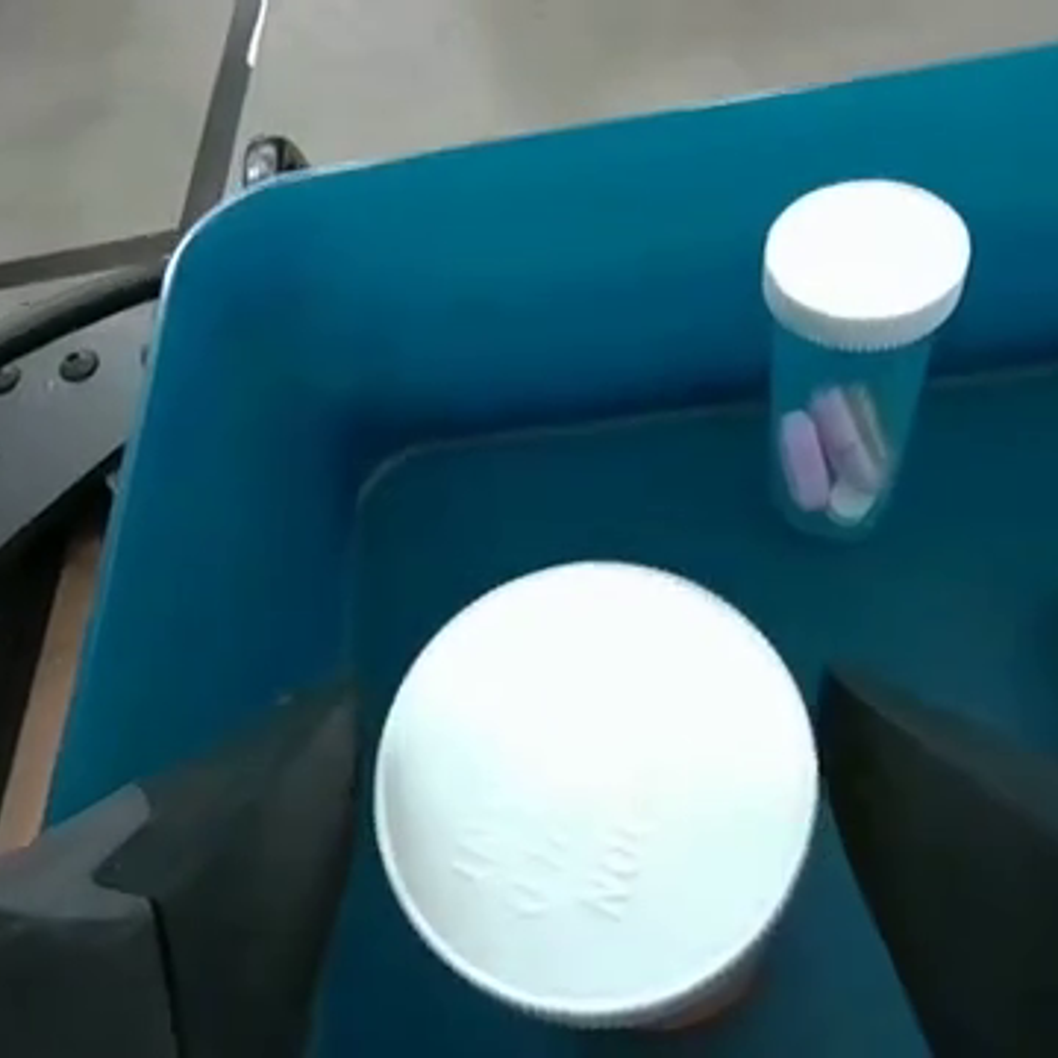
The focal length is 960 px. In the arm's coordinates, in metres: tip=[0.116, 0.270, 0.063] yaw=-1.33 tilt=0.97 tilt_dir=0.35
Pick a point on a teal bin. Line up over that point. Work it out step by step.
Teal bin: at (456, 398)
Where the gripper would land: (596, 703)
Offset right in the picture ≈ -0.027 m
Offset up in the picture ≈ 0.090 m
Picture right, in the arm's axes = (cos(yaw), sin(yaw)) = (cos(-1.33), sin(-1.33)) = (0.238, -0.971)
Picture up, in the arm's axes = (-sin(yaw), cos(yaw)) = (0.971, 0.238)
Move = offset right × picture right + offset up × picture up = -0.027 × (0.238, -0.971) + 0.090 × (0.971, 0.238) = (0.081, 0.048) m
Goal = tip + move = (0.116, 0.270) + (0.081, 0.048) = (0.197, 0.318) m
Length of the move = √(0.081² + 0.048²) = 0.094 m
Lined up before the move (within 0.02 m)? 0.094 ≥ 0.02, so no
